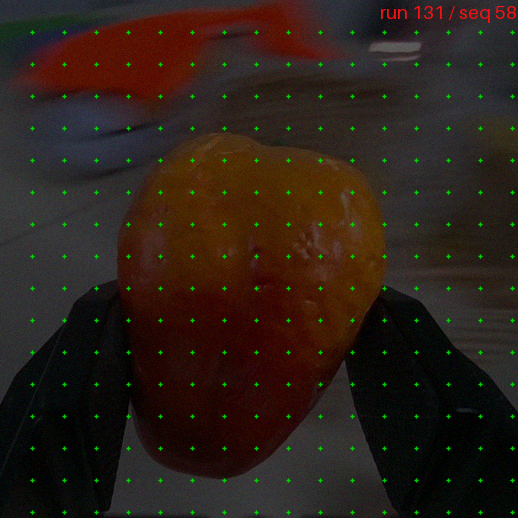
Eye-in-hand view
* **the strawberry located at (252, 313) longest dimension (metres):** 0.066
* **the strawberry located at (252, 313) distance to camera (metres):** 0.070
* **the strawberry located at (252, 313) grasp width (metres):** 0.045
